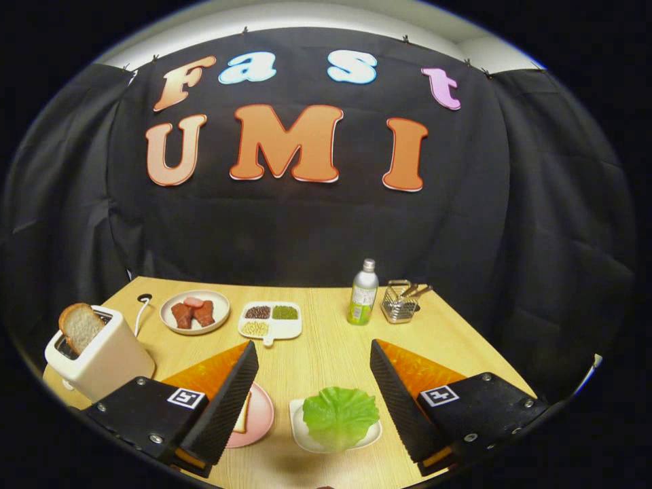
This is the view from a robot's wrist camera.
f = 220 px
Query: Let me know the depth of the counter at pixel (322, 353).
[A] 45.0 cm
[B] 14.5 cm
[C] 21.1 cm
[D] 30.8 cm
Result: [A] 45.0 cm
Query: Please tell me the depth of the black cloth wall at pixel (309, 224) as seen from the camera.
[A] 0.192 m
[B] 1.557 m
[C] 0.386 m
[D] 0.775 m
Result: [D] 0.775 m
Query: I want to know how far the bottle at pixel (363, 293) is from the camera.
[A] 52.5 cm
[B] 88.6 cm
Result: [A] 52.5 cm
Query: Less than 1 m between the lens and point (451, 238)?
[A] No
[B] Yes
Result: [B] Yes
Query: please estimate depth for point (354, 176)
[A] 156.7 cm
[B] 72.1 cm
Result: [B] 72.1 cm
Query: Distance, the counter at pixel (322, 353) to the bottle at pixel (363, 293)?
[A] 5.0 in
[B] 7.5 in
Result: [B] 7.5 in
